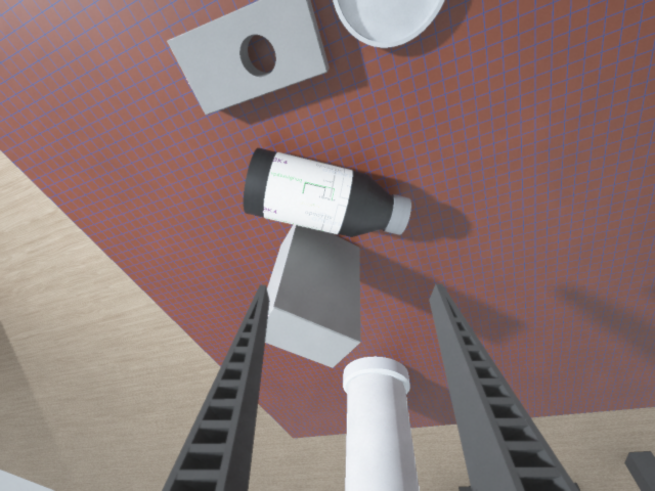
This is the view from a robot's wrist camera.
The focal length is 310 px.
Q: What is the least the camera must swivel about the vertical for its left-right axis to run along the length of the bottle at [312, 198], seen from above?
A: ~13 degrees
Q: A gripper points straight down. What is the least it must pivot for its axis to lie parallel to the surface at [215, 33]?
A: ~90 degrees
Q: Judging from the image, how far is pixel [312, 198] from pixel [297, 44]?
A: ~9.4 cm
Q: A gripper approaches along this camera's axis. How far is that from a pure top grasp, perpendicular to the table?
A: ~38 degrees
